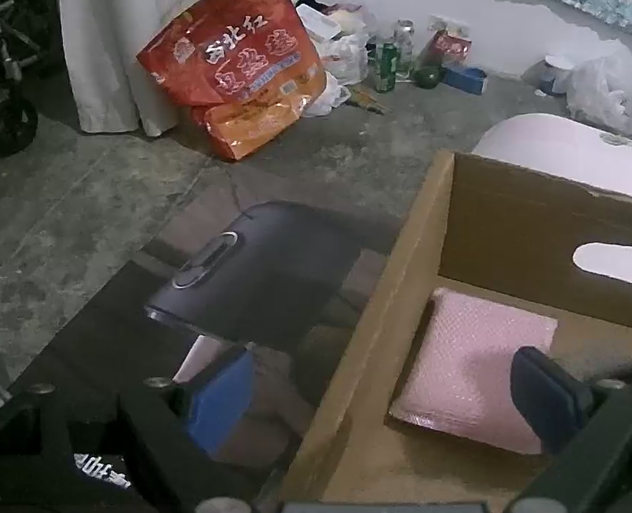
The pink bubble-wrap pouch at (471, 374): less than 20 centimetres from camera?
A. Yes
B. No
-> B
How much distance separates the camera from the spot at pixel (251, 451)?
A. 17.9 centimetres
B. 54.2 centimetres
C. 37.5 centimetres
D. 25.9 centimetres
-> C
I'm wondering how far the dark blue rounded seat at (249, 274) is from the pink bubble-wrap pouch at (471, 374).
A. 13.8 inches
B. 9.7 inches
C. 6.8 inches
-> B
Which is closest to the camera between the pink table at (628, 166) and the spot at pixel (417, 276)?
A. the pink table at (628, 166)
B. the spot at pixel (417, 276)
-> B
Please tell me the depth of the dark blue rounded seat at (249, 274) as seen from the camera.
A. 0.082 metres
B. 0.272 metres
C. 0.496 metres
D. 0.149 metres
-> C
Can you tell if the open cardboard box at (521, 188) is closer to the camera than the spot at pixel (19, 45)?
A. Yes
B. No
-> A
